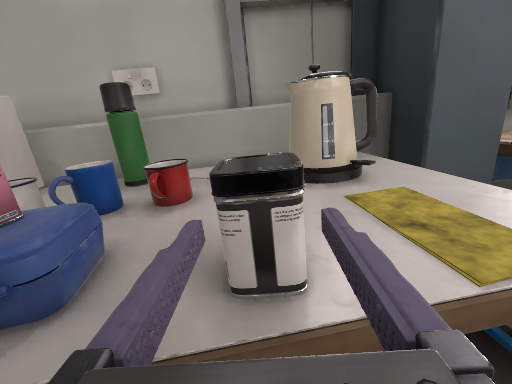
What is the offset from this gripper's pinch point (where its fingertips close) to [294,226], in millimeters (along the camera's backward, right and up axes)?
(-29, 27, -5)

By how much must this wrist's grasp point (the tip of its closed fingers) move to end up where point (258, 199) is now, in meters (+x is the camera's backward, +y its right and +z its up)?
(-0.020, -0.002, 0.017)

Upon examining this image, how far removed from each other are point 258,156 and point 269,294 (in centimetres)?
13.1

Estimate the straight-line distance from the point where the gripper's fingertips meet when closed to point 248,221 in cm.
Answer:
2.9

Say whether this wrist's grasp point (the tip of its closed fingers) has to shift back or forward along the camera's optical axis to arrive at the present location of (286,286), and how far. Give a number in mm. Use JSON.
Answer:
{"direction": "forward", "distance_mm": 46}

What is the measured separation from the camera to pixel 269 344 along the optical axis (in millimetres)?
178

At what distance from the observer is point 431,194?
0.401 metres

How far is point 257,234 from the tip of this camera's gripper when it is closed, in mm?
33

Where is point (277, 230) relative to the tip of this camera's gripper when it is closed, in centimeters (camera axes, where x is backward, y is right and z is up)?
(-2.9, 1.3, -0.8)

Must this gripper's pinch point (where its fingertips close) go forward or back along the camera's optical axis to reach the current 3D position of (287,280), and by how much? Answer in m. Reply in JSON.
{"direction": "forward", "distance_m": 0.044}

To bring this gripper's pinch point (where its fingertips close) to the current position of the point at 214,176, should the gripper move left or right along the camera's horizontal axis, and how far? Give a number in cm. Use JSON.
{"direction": "left", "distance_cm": 3.6}

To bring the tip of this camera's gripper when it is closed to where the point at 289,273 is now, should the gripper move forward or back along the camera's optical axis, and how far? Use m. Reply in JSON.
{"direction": "forward", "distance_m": 0.042}

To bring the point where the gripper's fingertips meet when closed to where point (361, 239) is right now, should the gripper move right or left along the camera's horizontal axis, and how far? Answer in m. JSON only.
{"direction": "right", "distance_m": 0.048}

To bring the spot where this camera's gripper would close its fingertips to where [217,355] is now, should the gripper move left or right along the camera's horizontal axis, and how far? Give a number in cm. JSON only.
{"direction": "left", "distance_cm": 3.2}

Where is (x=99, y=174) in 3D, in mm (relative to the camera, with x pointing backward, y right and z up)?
(-448, -291, 32)

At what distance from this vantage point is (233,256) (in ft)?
0.673

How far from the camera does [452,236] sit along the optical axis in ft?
0.895

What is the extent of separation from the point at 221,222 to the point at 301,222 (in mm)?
66

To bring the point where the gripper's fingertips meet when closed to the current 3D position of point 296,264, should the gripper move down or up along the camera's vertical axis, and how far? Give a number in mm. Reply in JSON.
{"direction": "down", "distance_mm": 39}

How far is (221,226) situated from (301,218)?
6.6 cm
